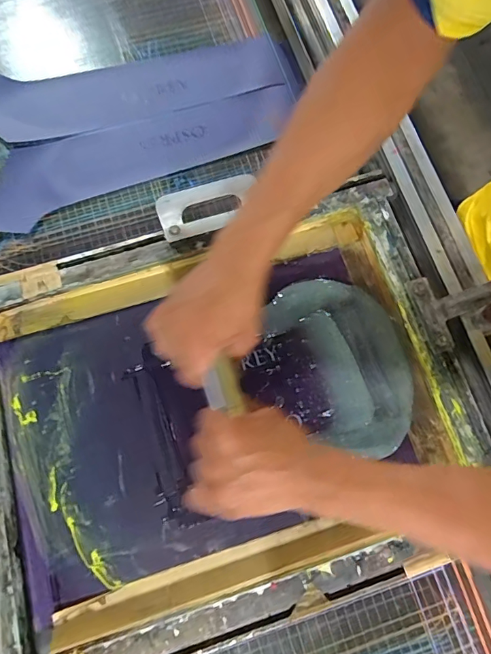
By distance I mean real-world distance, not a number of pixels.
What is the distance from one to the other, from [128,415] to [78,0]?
59.4cm

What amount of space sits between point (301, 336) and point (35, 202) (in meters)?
0.373

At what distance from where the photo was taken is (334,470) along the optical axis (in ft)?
1.116

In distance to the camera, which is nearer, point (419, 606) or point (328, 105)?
point (328, 105)

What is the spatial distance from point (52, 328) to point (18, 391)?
0.078 metres

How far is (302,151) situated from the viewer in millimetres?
343

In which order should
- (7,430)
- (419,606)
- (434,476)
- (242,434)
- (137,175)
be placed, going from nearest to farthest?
(434,476), (242,434), (419,606), (7,430), (137,175)

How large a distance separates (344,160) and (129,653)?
0.478 m

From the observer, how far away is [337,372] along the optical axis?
1.636 feet

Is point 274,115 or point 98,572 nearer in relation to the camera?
point 98,572

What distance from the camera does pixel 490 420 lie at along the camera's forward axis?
46.8cm

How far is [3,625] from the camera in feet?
1.417

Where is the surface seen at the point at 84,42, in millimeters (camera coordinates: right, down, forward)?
(-224, -404, 616)

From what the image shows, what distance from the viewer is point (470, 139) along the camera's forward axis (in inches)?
54.58

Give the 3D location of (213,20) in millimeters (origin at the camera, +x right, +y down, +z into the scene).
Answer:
(-44, -447, 621)

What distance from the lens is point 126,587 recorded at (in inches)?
18.09

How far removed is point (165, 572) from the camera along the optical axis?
0.461 metres

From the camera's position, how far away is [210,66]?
23.70 inches

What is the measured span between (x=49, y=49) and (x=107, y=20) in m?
0.091

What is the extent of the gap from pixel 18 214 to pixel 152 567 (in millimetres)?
437

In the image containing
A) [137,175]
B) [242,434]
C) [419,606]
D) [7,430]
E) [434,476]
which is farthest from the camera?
[137,175]

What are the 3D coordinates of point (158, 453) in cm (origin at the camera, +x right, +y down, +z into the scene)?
(-9.1, 13.6, 49.1)

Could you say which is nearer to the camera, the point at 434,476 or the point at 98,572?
the point at 434,476
